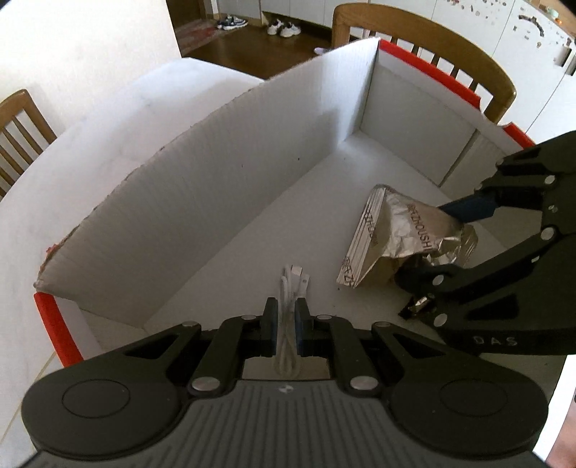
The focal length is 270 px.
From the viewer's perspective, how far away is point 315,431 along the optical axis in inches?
1.70

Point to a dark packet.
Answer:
[418,306]

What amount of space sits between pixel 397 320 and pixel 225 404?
15.2cm

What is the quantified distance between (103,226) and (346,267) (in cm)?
14.0

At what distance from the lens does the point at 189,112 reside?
0.275 meters

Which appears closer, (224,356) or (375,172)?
(224,356)

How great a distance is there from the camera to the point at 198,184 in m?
0.137

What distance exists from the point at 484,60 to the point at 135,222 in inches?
25.12

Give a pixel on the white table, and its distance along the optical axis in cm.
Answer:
[108,118], 28.0 cm

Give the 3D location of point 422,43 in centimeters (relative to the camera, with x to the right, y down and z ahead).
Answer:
(29.8, -42.9, 41.4)

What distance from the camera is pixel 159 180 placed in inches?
4.50

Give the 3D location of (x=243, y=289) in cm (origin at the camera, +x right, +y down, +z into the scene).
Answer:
(-3.0, 3.5, 18.5)

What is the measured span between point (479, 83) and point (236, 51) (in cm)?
188.0

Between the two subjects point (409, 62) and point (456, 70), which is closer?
point (409, 62)

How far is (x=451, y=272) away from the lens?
0.352 feet

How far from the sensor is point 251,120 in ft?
0.442

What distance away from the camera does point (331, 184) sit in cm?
22.1

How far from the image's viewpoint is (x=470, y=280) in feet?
0.299

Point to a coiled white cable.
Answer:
(290, 292)

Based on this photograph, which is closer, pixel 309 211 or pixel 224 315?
pixel 224 315
